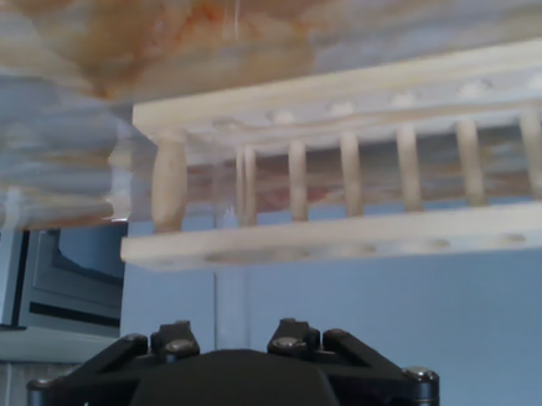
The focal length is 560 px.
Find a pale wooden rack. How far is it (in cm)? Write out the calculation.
Position in the image: (459, 92)
Endpoints: (374, 67), (388, 256)
Span in the image = √((388 − 374)² + (256 − 67)²) = 190 px
Real span ≈ 8.7 cm
Distance = focal length × real span / span in the image = 560 × 8.7 / 190 = 25.6 cm
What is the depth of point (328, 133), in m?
0.301
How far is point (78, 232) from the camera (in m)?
0.757
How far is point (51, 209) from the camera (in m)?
0.478
